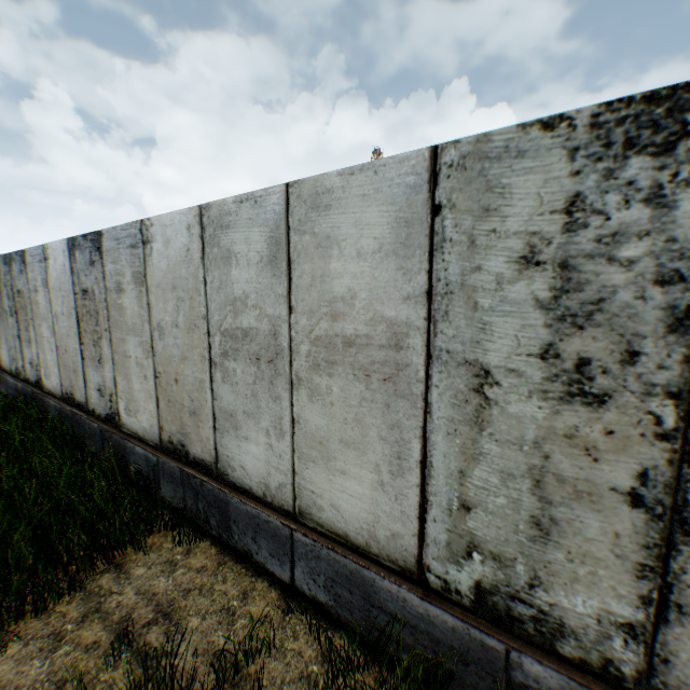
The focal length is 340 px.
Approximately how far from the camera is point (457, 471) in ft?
7.28

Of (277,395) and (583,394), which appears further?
(277,395)

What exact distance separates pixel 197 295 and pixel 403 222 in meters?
2.42

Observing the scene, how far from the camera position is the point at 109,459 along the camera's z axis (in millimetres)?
5582

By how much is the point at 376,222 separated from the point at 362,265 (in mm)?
301

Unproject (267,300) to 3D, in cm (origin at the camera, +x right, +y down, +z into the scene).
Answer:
(-68, -39, 304)

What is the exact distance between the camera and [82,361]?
5.85 m

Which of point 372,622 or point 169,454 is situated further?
point 169,454

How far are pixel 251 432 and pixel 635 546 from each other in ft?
9.55

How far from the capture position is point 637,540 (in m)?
1.72

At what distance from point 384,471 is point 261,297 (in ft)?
5.90

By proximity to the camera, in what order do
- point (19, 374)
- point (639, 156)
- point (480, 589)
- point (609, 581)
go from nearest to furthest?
point (639, 156)
point (609, 581)
point (480, 589)
point (19, 374)

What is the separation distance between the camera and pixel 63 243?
18.7ft

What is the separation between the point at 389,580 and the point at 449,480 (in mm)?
1007

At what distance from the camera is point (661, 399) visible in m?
1.60

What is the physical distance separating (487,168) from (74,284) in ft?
20.9

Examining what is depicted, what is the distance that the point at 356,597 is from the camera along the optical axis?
281cm

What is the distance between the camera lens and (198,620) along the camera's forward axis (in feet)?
10.3

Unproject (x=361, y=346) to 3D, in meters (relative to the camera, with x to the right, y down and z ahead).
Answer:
(0.12, 0.01, 2.53)

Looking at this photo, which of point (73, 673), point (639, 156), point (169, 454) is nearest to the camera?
point (639, 156)

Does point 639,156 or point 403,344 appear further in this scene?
point 403,344

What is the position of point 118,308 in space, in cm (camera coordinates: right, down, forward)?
(-316, -50, 480)

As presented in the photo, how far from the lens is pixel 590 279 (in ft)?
5.57
